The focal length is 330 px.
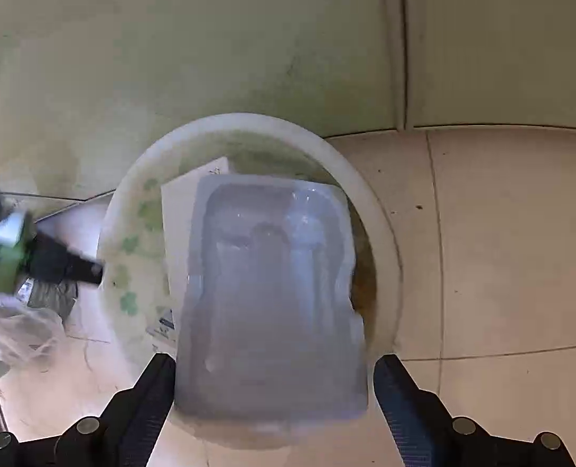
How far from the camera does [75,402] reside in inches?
15.24

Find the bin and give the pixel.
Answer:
(366, 203)

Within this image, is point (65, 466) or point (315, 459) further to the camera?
point (315, 459)

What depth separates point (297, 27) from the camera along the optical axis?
118 millimetres

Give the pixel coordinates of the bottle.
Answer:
(9,251)

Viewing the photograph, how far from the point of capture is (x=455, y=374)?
22.8cm

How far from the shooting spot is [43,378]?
41.9 centimetres

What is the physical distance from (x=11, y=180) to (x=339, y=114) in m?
0.293

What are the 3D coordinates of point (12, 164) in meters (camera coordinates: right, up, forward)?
(-0.219, 0.066, 0.191)

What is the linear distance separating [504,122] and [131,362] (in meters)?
0.309

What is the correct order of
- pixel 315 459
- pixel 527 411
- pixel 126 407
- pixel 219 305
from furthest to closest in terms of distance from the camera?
pixel 315 459, pixel 527 411, pixel 219 305, pixel 126 407

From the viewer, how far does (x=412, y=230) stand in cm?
25.0

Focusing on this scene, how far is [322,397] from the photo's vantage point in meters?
0.099

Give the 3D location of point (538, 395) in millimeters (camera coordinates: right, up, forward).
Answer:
(227, -132, 199)

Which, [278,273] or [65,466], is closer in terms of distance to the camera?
[65,466]

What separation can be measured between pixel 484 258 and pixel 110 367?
437 millimetres

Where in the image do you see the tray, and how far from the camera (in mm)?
[272,309], 114 mm

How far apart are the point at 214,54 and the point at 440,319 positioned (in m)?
0.245

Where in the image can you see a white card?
(182, 209)

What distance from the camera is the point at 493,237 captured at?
227mm

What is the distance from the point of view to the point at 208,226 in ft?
0.398
